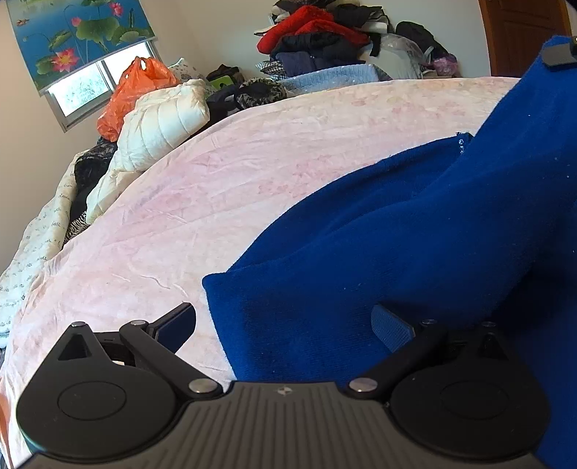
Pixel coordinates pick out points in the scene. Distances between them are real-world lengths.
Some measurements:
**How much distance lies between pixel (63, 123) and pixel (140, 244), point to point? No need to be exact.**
189 cm

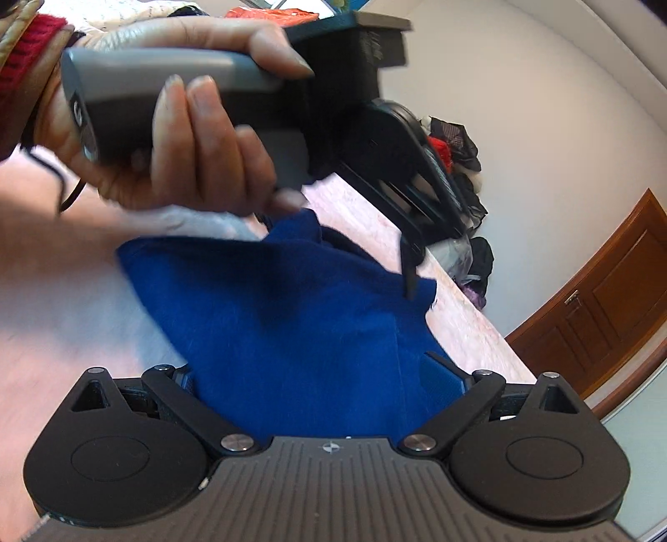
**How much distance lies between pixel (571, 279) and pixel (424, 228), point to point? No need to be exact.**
242 cm

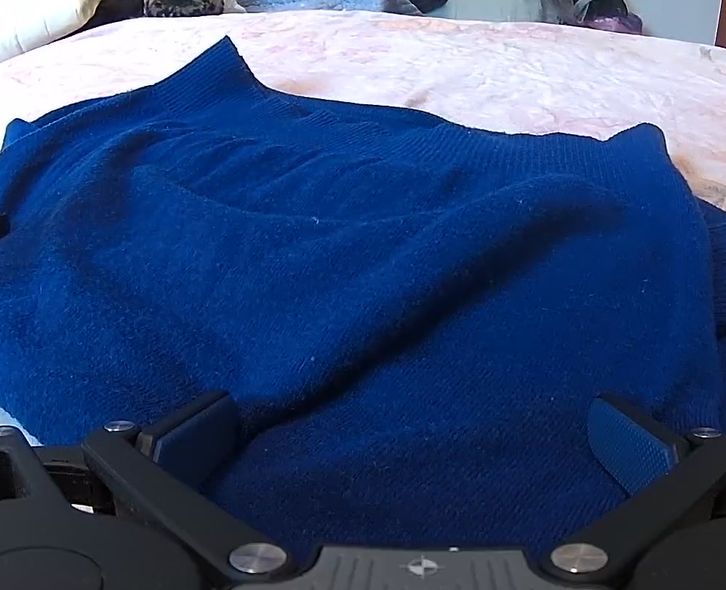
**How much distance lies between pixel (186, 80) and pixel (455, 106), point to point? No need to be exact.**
19 cm

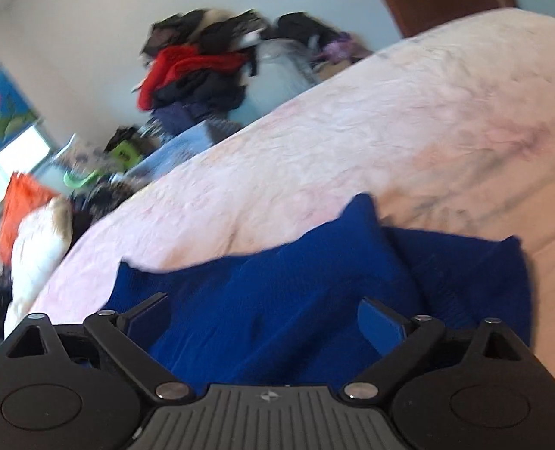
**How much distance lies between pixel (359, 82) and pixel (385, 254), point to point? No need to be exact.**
37 cm

